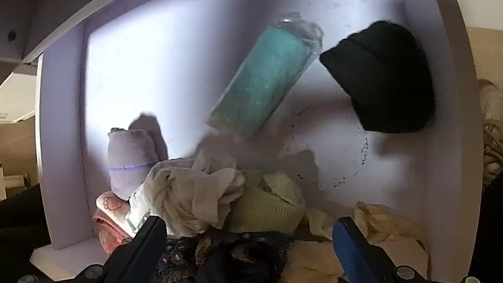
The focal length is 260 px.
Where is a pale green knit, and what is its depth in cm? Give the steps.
Position in the image: (272, 202)
Endpoints: (236, 200), (305, 204)
Apparent size = sqrt((305 - 236)^2 + (204 - 200)^2) = 69 px
Physical size ≈ 5.7 cm
Distance from the camera = focal length * physical size / apparent size = 260 * 5.7 / 69 = 21.5 cm
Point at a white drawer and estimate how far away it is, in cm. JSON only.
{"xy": [457, 124], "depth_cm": 12.4}
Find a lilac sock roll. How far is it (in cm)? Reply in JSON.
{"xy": [131, 162], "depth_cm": 27.4}
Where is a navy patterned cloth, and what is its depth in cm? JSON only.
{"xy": [234, 263], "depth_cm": 18.8}
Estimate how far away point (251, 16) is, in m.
0.243
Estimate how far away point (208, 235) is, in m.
0.207
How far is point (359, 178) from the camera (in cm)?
21.4
